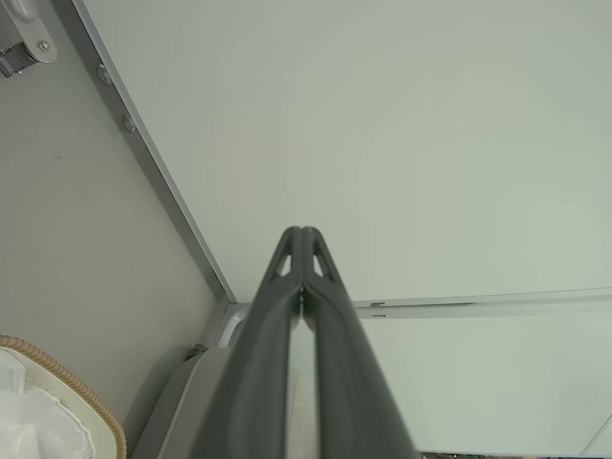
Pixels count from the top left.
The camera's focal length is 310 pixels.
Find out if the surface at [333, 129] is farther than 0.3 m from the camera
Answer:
Yes
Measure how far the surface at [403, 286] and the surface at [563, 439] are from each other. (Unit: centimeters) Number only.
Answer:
96.0
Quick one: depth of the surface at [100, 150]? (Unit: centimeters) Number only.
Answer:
56.1
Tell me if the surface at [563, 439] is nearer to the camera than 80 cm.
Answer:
No
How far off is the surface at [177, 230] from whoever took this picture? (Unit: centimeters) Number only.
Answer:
76.4
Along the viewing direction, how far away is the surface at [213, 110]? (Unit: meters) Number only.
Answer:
0.545
